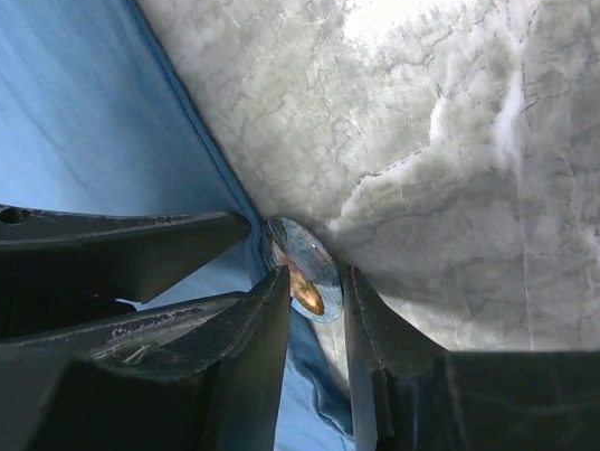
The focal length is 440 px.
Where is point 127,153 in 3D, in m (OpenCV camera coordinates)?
(-0.075, -0.031, 0.197)

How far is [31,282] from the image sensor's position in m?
0.171

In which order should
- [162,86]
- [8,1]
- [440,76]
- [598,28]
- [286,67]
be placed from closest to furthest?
1. [598,28]
2. [440,76]
3. [286,67]
4. [162,86]
5. [8,1]

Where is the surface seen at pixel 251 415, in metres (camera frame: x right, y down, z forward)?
(-0.009, 0.037, 0.087)

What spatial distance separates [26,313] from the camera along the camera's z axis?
0.170m

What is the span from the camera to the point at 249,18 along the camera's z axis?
0.116 metres

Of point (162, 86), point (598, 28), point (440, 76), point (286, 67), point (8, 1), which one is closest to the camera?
point (598, 28)

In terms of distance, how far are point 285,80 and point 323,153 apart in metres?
0.023

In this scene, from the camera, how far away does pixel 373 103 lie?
0.349 feet

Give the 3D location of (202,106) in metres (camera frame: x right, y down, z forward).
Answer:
(-0.032, -0.040, 0.149)

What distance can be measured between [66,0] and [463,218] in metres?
0.156

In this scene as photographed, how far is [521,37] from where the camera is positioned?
78mm

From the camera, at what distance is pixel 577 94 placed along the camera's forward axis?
7.7 cm

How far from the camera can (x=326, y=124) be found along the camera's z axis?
0.393 ft

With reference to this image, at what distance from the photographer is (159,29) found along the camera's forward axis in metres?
0.141

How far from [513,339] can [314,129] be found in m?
0.082

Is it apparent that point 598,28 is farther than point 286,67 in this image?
No

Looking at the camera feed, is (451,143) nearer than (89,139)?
Yes

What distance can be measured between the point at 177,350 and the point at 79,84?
6.02 inches

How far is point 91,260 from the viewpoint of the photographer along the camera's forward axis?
16.5cm

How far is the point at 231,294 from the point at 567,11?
119 millimetres

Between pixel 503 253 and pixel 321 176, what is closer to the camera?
pixel 503 253

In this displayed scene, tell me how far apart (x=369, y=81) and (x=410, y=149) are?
0.019 meters
